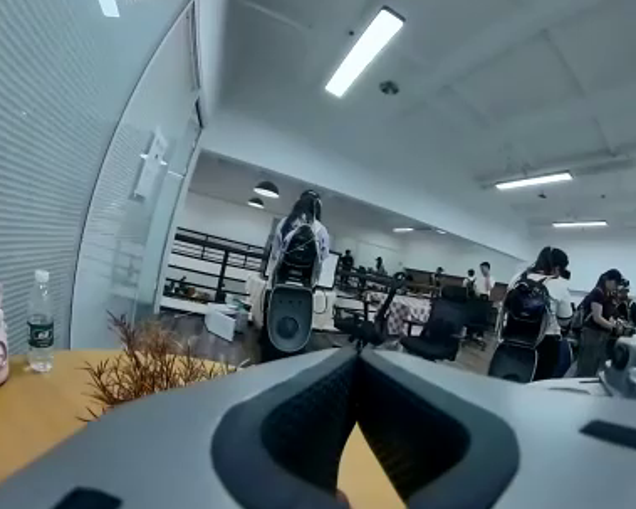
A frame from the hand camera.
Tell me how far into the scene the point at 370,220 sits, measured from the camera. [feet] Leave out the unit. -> 17.9
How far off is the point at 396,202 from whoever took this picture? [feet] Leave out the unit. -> 13.9
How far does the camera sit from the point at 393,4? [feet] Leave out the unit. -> 5.9
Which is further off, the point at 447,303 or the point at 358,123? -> point at 358,123
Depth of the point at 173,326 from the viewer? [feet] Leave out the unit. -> 9.0
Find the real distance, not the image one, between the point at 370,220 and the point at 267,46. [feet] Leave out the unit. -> 12.7
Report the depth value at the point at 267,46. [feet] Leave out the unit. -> 8.9
